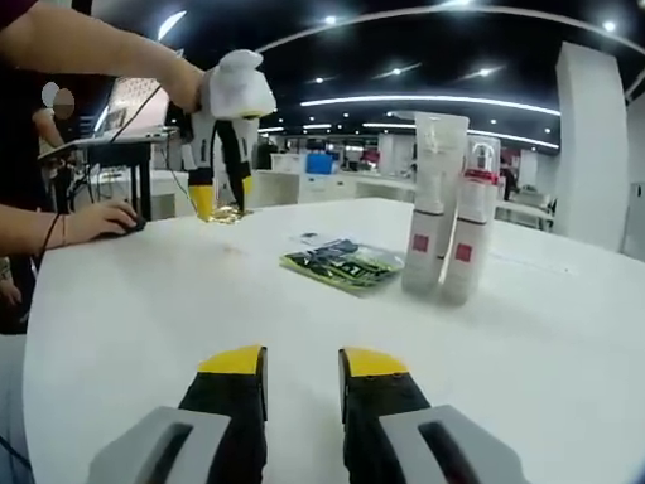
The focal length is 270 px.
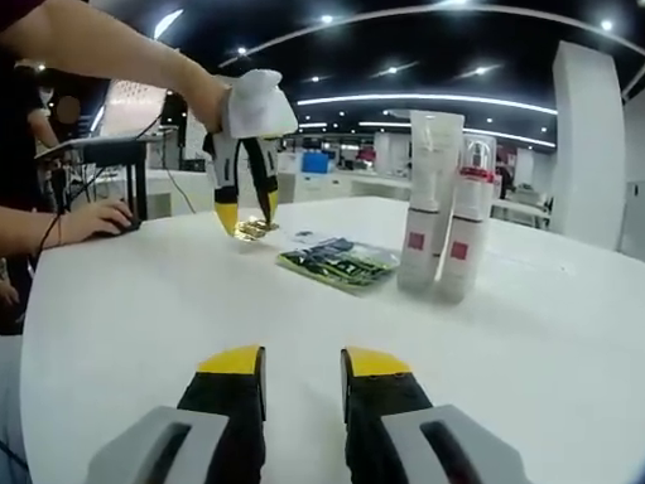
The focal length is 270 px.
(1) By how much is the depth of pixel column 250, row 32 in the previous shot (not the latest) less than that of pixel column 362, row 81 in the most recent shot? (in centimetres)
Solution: 164cm
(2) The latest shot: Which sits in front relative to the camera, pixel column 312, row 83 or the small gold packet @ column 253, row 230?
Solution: the small gold packet @ column 253, row 230
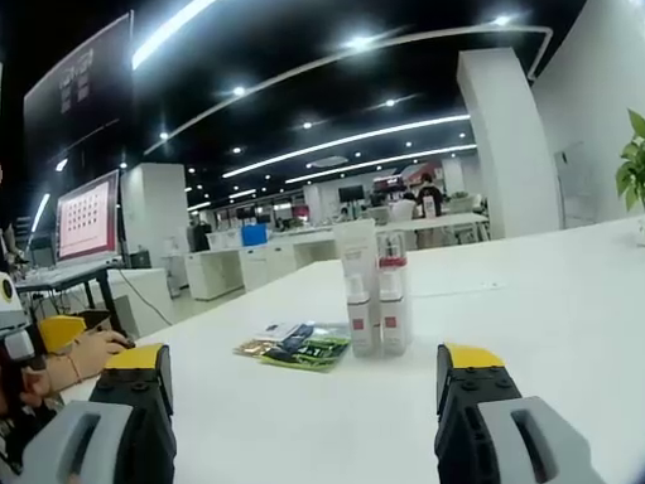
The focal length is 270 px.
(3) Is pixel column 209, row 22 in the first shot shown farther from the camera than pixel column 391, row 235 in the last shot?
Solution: yep
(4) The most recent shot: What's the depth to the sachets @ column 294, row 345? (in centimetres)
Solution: 41cm
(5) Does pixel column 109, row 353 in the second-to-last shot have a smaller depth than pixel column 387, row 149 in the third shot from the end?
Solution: yep
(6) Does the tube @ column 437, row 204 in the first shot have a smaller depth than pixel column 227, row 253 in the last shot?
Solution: yep
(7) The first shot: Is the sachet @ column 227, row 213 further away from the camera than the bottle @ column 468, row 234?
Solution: yep
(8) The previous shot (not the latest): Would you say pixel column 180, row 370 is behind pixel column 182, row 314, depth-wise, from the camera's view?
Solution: nope
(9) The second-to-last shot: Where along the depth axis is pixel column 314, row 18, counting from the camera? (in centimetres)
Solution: 242cm
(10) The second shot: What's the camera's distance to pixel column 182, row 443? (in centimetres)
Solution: 5cm
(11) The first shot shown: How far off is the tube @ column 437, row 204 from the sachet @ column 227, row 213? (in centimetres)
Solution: 25cm
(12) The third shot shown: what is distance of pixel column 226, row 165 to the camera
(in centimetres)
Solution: 511cm
